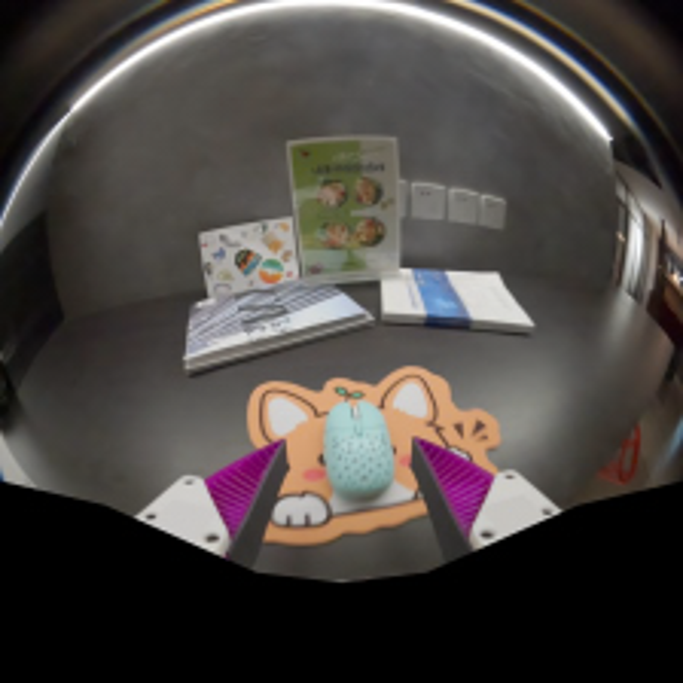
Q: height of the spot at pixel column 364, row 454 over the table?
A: 3.9 centimeters.
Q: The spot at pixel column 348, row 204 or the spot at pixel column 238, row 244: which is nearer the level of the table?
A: The spot at pixel column 238, row 244.
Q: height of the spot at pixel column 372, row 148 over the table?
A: 29.8 centimeters.
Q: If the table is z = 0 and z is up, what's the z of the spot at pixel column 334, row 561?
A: 0.0 centimeters.
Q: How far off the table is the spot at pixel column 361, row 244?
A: 9.4 centimeters.
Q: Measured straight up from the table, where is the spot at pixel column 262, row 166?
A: 27.5 centimeters.
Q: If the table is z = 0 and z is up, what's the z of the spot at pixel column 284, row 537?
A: 0.0 centimeters.
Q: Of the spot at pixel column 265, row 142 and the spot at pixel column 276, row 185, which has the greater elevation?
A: The spot at pixel column 265, row 142.
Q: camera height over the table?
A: 22.3 centimeters.
